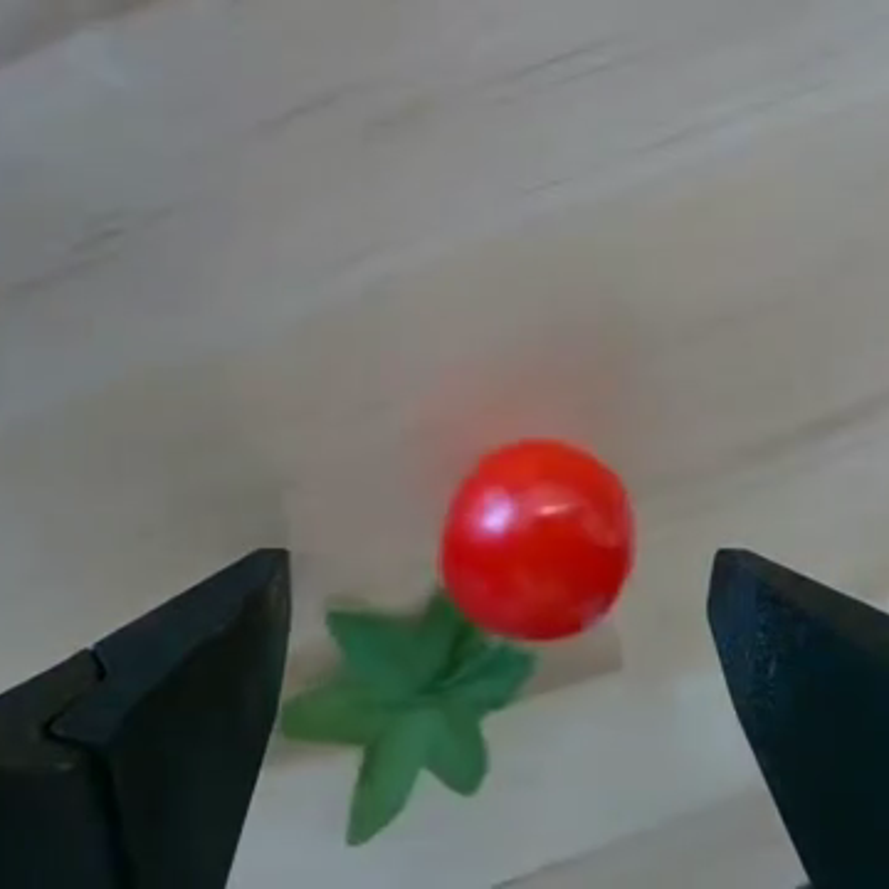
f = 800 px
With a tolerance of 0.019 m, is the gripper pointed at the green leaf located at 458,751?
=> no
Before approaching the glossy red ball, how far must I move horizontally and vertically to be lined up (meters)? Answer in a sentence.
=> In the plane perpendicular to the gripper's axis, the tool must move to align with the glossy red ball by 0.000 m to the right and 0.012 m up.
Along the gripper's pointing direction, how far is the fingertip plane from the green leaf located at 458,751 (meters)? Answer in a sentence.
=> Projected onto the approach axis, the distance from the fingertips to the green leaf located at 458,751 comes to 0.011 m.
